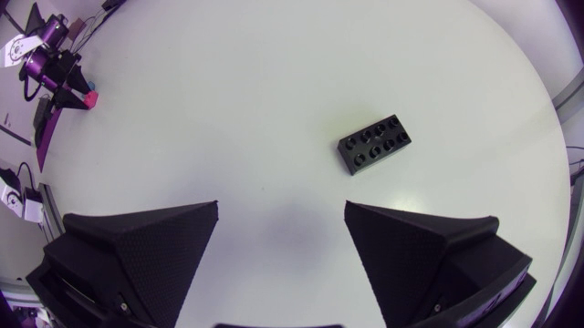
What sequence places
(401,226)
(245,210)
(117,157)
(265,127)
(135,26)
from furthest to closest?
1. (135,26)
2. (117,157)
3. (265,127)
4. (245,210)
5. (401,226)

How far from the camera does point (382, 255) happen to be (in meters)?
0.07

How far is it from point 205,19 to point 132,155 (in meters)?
0.26

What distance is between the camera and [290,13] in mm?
264

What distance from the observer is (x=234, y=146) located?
0.21 meters

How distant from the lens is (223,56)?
9.94 inches

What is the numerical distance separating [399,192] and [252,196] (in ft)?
0.45

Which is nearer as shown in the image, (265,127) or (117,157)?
(265,127)

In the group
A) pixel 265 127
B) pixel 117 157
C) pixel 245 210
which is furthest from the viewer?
pixel 117 157

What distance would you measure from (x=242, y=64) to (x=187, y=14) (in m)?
0.24

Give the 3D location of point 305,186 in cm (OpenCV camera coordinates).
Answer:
(1.9, 3.0, 18.6)

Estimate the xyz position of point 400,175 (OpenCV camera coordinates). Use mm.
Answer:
(110, 21, 175)

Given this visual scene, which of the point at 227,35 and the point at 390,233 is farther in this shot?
the point at 227,35

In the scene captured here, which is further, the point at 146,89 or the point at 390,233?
the point at 146,89

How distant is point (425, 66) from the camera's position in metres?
0.20

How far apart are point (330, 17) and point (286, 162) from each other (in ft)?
0.73

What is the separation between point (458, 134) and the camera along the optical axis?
17.5 cm

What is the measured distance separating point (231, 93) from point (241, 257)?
177 millimetres

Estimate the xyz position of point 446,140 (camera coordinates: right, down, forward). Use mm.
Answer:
(177, -14, 176)

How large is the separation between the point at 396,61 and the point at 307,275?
258 mm

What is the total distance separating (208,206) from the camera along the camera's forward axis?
0.331ft

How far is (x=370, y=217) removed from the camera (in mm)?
86

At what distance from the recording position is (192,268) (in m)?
0.08
